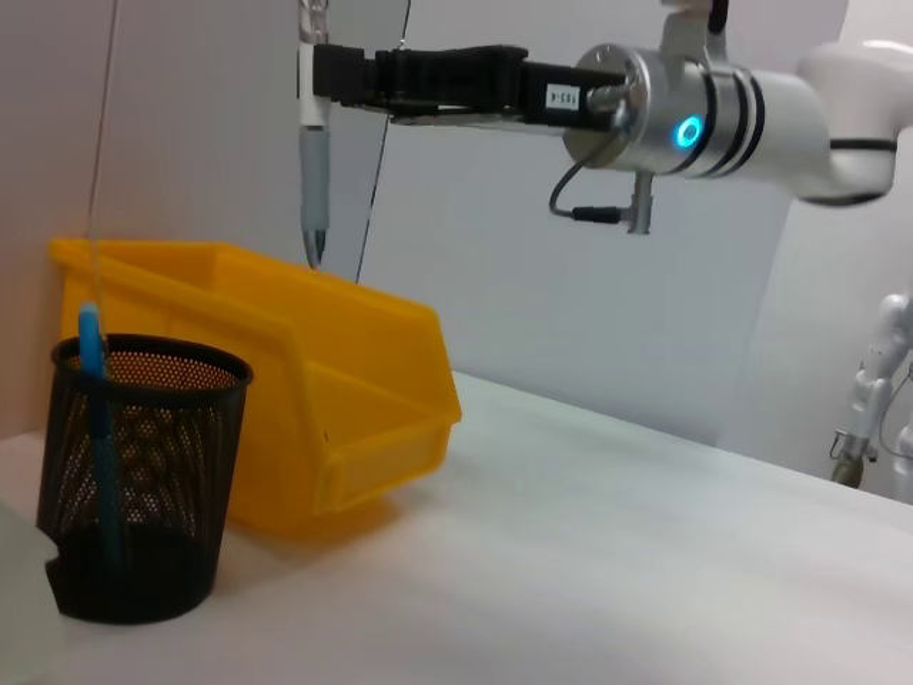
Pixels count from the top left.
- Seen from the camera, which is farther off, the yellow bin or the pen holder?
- The yellow bin, I'd say.
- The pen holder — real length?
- 5.1 inches, roughly.
